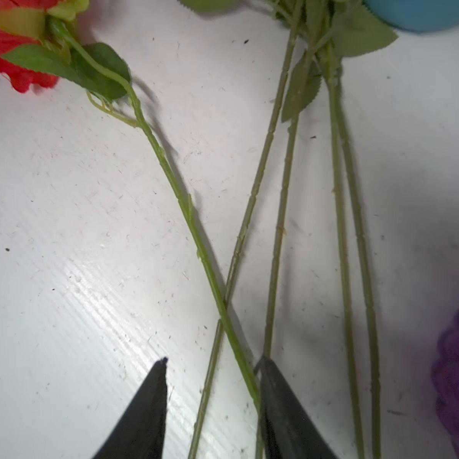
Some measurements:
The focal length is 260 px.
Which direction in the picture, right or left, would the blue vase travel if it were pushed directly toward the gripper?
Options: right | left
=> left
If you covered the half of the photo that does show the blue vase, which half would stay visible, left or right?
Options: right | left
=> left
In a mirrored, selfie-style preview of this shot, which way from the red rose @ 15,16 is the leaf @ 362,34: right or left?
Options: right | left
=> left
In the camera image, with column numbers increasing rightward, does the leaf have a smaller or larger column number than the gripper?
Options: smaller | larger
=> larger
